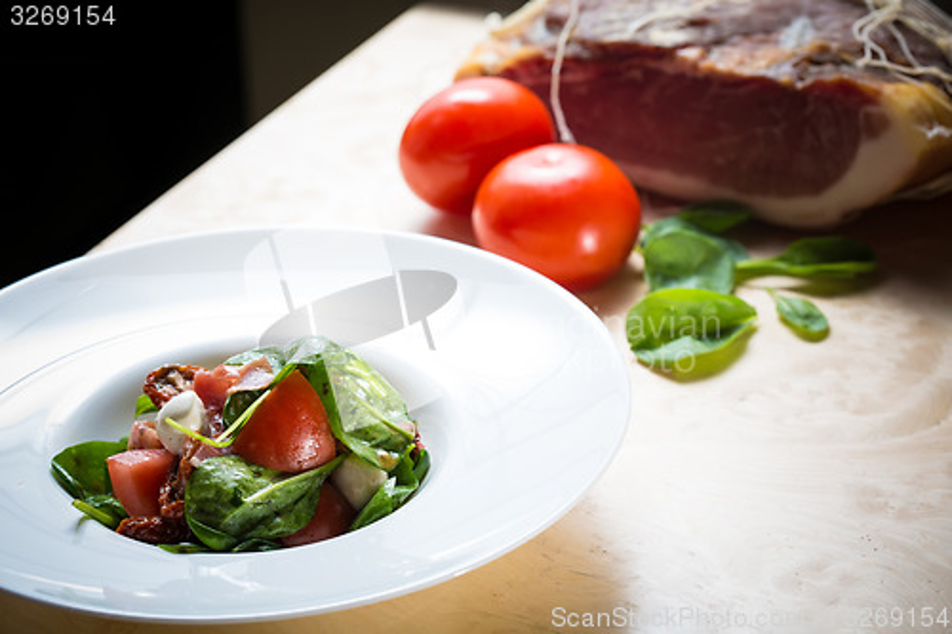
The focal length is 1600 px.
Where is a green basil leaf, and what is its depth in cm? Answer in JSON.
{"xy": [345, 396], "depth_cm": 57.3}
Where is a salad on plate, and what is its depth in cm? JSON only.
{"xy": [254, 452], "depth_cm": 56.7}
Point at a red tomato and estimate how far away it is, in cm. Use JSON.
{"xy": [558, 214], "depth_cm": 77.7}
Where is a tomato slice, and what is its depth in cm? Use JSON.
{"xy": [288, 429], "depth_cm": 56.7}
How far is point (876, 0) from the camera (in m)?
0.904
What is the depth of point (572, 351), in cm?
61.7
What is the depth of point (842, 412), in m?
0.697
